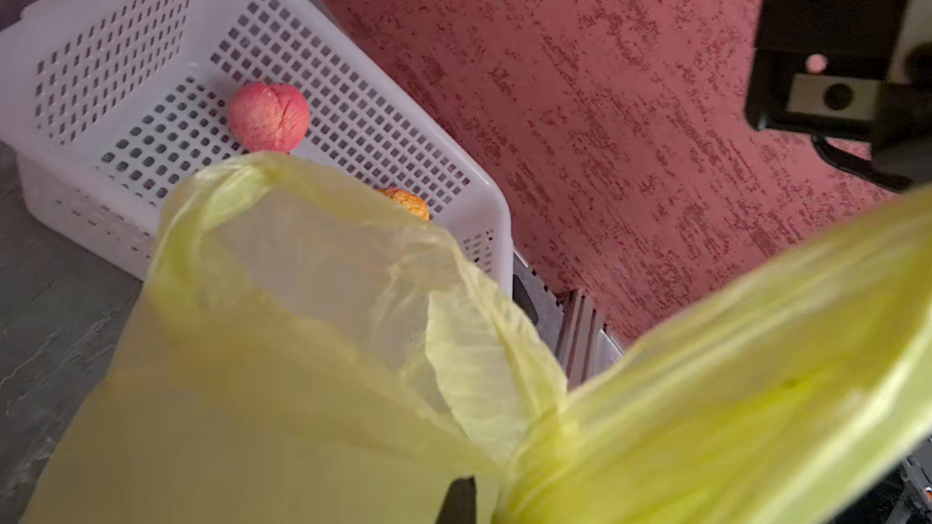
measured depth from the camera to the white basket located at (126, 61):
14 inches
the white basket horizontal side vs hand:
Left
